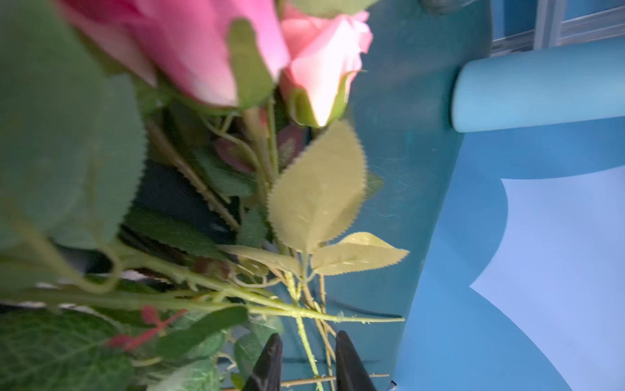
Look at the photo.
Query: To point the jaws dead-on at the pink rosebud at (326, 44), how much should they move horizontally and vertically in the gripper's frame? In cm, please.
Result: 0.8 centimeters right / 10.6 centimeters up.
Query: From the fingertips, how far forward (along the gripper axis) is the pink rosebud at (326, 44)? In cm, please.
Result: Roughly 5.8 centimeters.
